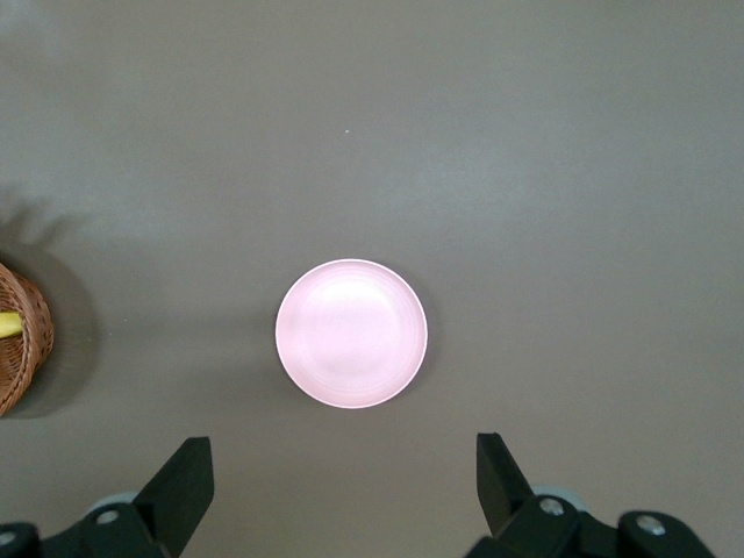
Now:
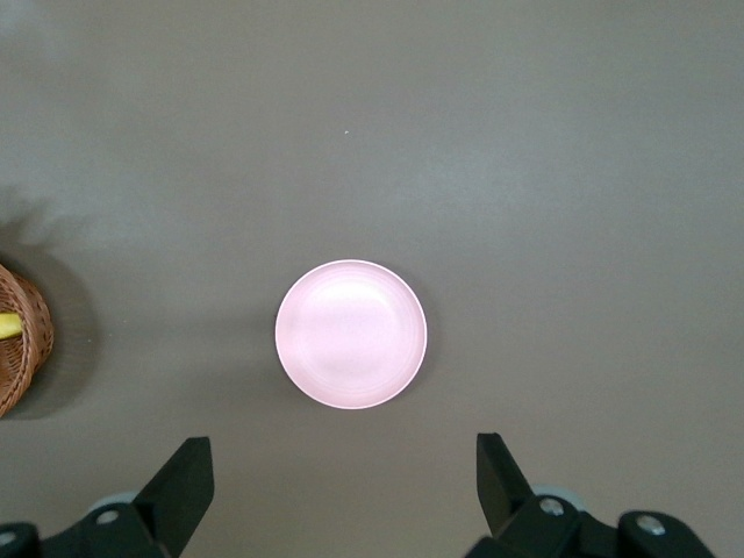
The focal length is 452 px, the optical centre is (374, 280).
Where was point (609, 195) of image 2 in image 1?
[610, 195]
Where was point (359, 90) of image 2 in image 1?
[360, 89]
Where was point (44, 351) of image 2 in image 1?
[44, 350]
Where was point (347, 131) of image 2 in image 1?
[347, 130]
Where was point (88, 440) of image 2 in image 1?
[88, 439]
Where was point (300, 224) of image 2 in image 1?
[301, 224]
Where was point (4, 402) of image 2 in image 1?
[4, 401]
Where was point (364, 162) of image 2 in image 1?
[365, 161]
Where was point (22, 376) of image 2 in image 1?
[22, 375]
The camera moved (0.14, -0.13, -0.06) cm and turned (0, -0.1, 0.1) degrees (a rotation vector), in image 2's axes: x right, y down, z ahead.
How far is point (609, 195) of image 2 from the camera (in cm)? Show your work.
Same point in image 1: (610, 195)
Lens distortion: small
With the camera's turn undone = (610, 195) rotated by (0, 0.1, -0.1) degrees = (611, 195)
Disparity in x = 611 − 609 = 2 px, too small to triangulate
Depth by eye ≈ 57.7 cm
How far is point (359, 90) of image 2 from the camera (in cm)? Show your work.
Same point in image 1: (360, 89)
Lens distortion: small
With the camera's turn undone = (360, 89) rotated by (0, 0.1, -0.1) degrees = (360, 89)
Disparity in x = 360 − 359 = 1 px, too small to triangulate
Depth by eye ≈ 57.5 cm
